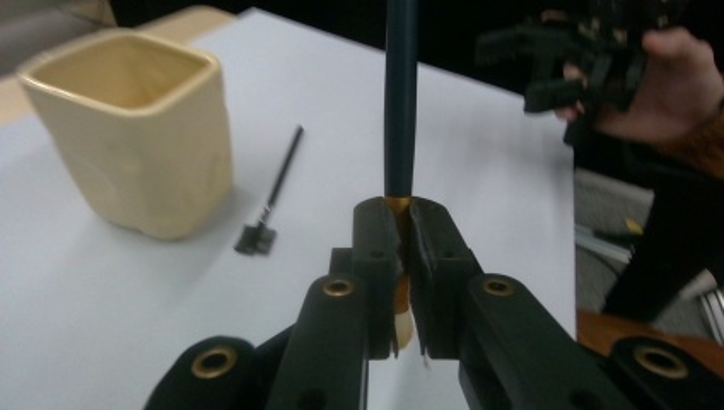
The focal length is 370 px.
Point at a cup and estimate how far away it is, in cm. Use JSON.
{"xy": [123, 89], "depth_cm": 25.7}
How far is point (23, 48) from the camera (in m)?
1.526
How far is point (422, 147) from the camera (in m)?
0.399
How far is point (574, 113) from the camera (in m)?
0.341
